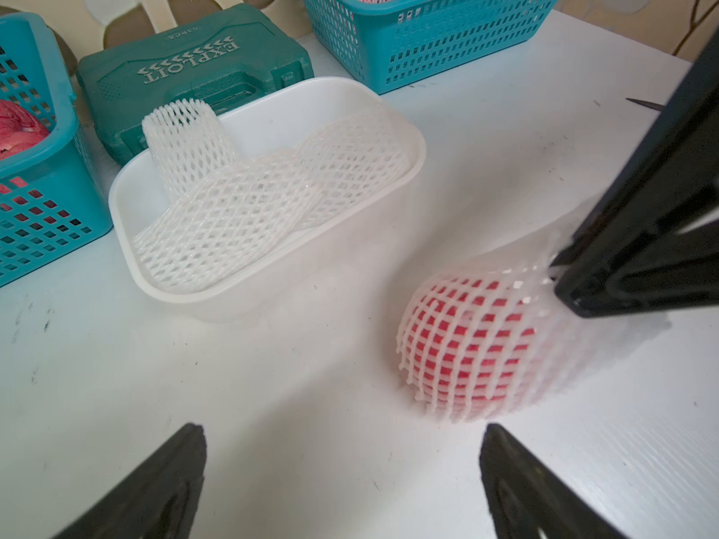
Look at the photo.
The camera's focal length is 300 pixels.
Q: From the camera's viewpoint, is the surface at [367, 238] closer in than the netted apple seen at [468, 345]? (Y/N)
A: N
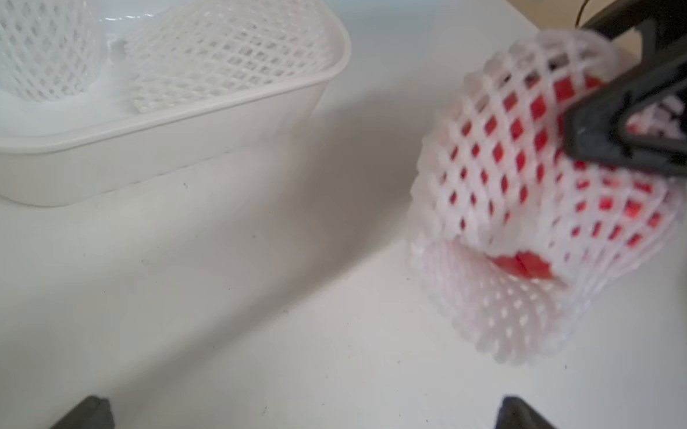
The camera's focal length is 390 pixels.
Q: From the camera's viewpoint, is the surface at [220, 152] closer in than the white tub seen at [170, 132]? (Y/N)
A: N
